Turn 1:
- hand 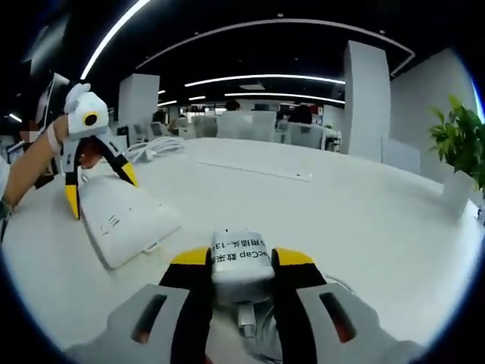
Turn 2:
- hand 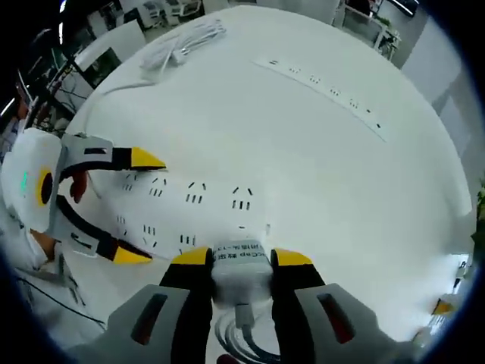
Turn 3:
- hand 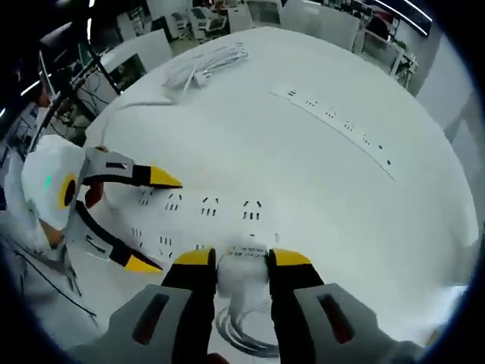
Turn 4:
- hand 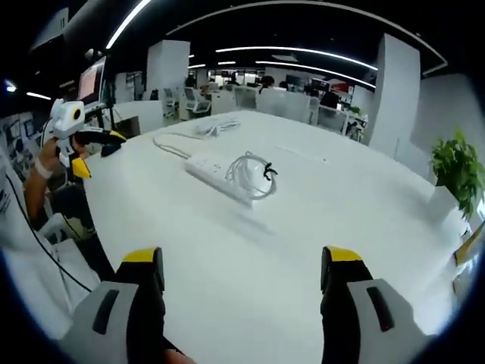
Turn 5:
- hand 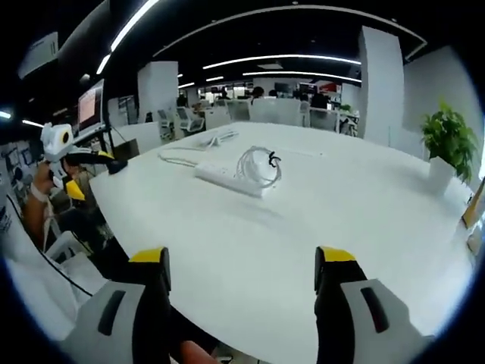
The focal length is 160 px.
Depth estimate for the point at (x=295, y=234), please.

23.2 cm

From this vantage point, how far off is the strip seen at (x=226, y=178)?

36.1 cm

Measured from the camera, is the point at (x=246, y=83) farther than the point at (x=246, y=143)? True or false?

true

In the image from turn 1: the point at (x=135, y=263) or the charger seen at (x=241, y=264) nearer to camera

the charger seen at (x=241, y=264)

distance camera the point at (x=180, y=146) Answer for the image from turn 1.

55.3 cm

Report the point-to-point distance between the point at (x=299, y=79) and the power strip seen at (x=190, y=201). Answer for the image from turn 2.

26.0 cm

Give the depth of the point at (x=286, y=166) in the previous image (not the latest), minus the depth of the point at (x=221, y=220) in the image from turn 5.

16.4 cm

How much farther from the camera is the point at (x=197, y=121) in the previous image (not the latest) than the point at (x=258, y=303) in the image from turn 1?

70.7 cm

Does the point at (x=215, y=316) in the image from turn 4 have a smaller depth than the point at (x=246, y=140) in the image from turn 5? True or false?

true

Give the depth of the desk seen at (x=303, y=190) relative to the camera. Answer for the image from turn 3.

19.7 cm

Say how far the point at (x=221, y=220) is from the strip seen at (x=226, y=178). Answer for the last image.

11.7 cm

